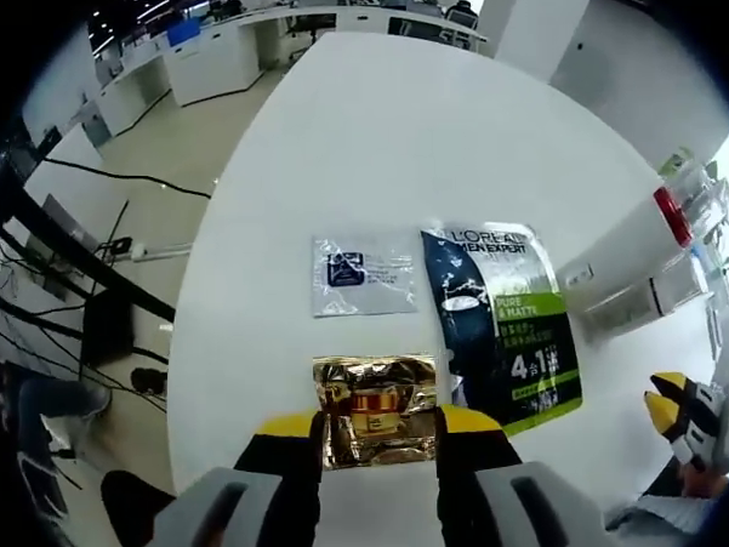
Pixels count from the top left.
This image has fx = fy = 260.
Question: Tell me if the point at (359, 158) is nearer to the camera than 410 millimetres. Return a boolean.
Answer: true

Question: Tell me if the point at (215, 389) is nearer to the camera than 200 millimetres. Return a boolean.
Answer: true

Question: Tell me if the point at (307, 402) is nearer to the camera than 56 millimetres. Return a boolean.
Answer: false

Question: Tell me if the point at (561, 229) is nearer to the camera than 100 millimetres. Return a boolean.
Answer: false

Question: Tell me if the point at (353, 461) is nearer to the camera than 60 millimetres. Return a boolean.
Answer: false

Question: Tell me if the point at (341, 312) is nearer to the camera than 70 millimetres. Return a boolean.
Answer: false

